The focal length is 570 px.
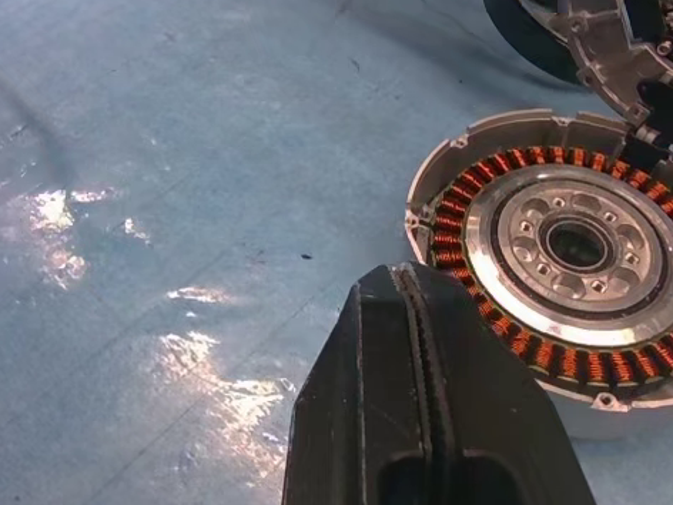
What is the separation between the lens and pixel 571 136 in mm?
178

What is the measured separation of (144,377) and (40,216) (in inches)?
2.86

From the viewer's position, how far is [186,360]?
0.531ft

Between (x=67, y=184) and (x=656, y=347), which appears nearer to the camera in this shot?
(x=656, y=347)

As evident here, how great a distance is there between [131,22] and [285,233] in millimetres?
141

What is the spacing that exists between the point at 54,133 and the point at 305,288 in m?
0.119

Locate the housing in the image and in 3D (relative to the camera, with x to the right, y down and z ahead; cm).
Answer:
[591,256], at (7.0, 0.1, 15.4)

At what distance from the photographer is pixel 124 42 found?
24.2cm

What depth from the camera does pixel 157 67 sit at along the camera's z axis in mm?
233

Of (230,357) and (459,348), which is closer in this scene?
(459,348)

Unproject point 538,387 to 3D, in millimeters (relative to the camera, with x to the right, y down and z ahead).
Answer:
(25, 16, 70)

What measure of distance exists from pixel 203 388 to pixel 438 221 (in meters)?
0.081

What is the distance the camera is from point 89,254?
181mm

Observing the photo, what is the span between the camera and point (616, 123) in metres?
0.171

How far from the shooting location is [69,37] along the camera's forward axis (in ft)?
0.798

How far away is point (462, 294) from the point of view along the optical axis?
84 millimetres

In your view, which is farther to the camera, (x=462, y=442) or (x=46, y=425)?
(x=46, y=425)

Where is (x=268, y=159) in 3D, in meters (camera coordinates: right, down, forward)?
(-0.025, -0.034, 0.205)
